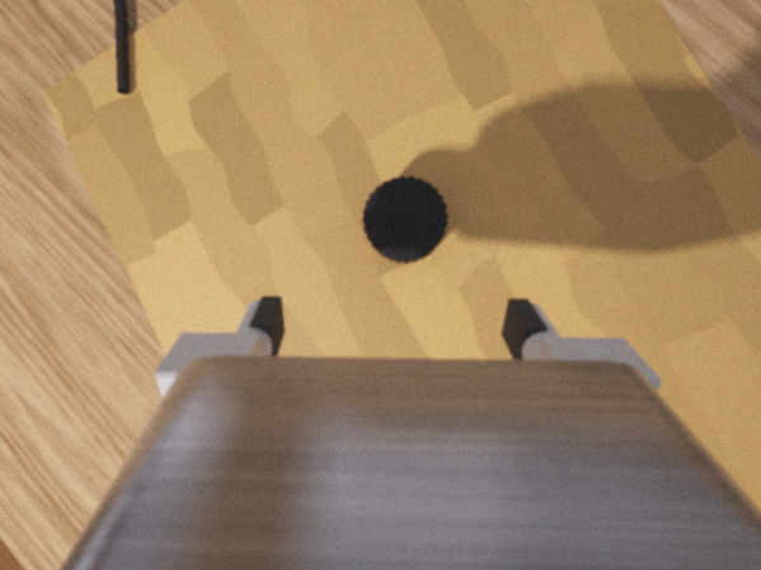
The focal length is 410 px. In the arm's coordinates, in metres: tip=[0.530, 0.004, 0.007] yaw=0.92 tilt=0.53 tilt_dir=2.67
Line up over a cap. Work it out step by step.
Cap: pixel (405, 218)
Where the gripper would land: (397, 306)
Offset right in the image ≈ 0.004 m
Offset up in the image ≈ 0.042 m
Image right, in the arm's axes = (cos(yaw), sin(yaw)) = (cos(0.92), sin(0.92)) = (0.606, 0.796)
Image up, in the arm's axes = (-sin(yaw), cos(yaw)) = (-0.796, 0.606)
Move = offset right * image right + offset up * image up = 0.004 * (0.606, 0.796) + 0.042 * (-0.796, 0.606) = (-0.031, 0.029) m
Target = tip + move = (0.530, 0.004) + (-0.031, 0.029) = (0.499, 0.033) m
Length of the move = sqrt((-0.031)^2 + 0.029^2) = 0.042 m
Lined up already (within 0.02 m)? 0.042 >= 0.02, so no
